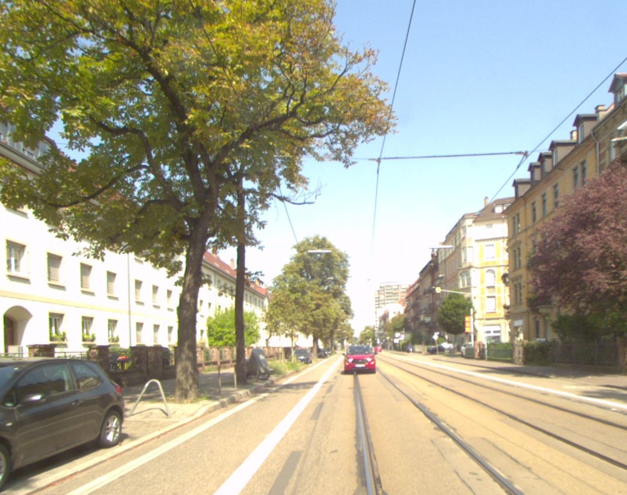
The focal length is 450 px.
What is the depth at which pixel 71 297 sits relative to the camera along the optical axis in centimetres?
2484

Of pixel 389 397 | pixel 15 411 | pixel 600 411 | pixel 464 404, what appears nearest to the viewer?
pixel 15 411

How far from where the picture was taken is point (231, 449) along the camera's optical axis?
284 inches

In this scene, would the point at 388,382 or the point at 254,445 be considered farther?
the point at 388,382

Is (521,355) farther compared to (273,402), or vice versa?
(521,355)

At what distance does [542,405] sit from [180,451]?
795cm

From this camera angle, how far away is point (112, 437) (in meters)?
7.27

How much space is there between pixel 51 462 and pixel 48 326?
19332mm

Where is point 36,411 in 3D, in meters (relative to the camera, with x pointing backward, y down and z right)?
(-5.42, 2.00, -3.37)

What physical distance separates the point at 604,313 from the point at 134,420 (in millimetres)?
18036

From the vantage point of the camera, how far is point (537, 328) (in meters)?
41.3

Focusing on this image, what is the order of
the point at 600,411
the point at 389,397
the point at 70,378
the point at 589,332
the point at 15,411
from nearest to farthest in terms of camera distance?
the point at 15,411
the point at 70,378
the point at 600,411
the point at 389,397
the point at 589,332

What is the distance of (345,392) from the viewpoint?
15.0 metres

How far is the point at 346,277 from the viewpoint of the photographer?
58.6 m

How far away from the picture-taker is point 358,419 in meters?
8.67

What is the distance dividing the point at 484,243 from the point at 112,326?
5374cm

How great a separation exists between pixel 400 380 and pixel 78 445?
41.6 ft

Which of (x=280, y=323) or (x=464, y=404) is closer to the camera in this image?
(x=464, y=404)

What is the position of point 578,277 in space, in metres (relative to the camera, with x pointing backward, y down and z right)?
(-19.86, 1.31, 11.82)

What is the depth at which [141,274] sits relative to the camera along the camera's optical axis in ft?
109

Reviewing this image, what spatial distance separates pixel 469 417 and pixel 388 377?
35.1ft

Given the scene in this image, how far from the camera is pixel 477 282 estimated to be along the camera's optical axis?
66.0 m

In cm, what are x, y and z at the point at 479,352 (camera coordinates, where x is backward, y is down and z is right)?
(-3779, 896, 1449)
